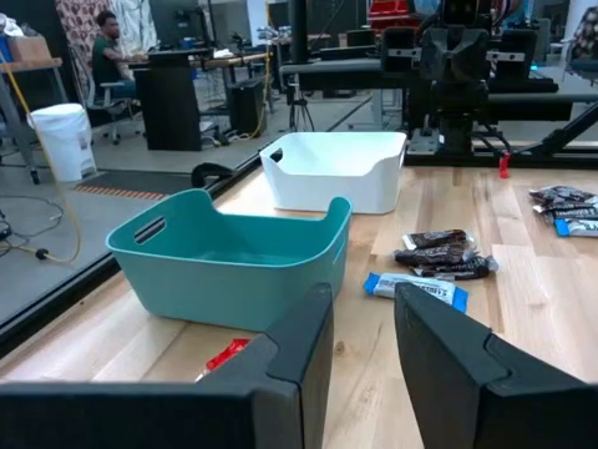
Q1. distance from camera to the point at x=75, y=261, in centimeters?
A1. Roughly 239.8 cm.

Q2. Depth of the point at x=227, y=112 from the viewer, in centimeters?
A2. Roughly 490.3 cm.

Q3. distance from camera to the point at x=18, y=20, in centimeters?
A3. Roughly 411.7 cm.

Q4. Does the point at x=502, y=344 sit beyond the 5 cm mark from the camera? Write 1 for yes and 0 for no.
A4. 1

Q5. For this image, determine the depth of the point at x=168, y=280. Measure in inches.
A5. Roughly 13.1 in.

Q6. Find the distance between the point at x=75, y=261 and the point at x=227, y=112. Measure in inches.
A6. Roughly 117.1 in.

